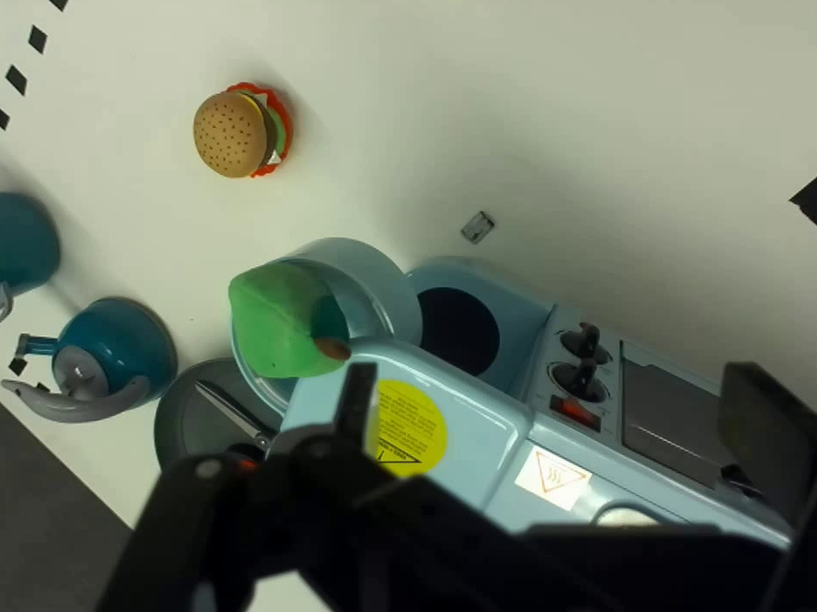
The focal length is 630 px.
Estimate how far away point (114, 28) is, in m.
0.57
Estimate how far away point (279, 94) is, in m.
0.55
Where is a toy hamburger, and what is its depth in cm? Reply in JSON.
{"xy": [241, 120], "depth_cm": 50.5}
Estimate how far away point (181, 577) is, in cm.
8.5
